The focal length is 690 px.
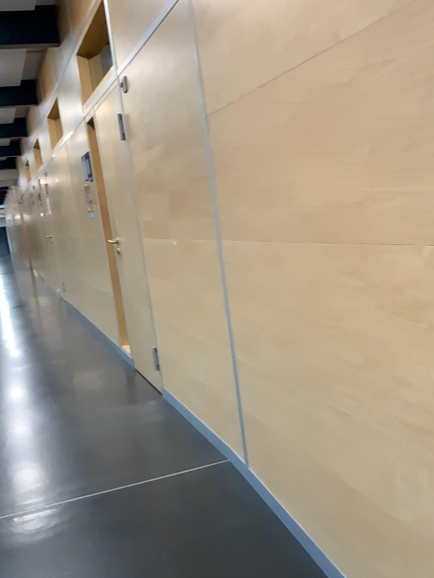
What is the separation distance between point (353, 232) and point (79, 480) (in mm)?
2056

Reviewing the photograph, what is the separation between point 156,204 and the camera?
380 centimetres

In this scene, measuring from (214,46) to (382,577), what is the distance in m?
1.91

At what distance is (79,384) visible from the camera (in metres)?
4.99

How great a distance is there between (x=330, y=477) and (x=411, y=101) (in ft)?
4.00

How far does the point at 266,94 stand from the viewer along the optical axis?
7.15 ft

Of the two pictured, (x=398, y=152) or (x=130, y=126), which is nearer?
(x=398, y=152)

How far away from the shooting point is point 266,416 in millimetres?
2643

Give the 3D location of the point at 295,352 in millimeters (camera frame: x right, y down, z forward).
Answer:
(262, 212, 2283)

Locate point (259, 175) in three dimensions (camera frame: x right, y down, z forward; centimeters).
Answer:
(15, -39, 234)

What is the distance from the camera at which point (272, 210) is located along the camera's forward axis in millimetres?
2283

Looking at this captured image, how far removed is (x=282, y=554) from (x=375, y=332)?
1096 mm

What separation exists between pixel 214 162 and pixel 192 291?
81cm

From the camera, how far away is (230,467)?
3.18m

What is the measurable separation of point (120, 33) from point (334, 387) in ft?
9.21

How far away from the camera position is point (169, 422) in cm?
399

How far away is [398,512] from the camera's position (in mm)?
1766

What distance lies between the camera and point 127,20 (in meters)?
3.80

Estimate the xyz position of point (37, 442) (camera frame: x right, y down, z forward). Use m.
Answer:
(-1.01, 0.86, 3.85)
